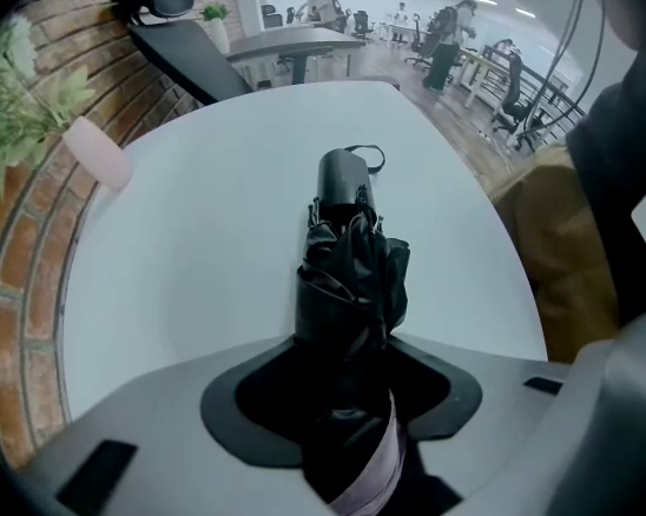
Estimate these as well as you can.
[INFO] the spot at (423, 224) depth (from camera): 14 cm.
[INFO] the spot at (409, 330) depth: 11 cm.
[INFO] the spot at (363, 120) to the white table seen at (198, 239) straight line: 24 cm.
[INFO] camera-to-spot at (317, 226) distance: 9 cm.
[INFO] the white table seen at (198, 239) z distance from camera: 14 cm.
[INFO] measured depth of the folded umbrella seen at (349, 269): 8 cm.
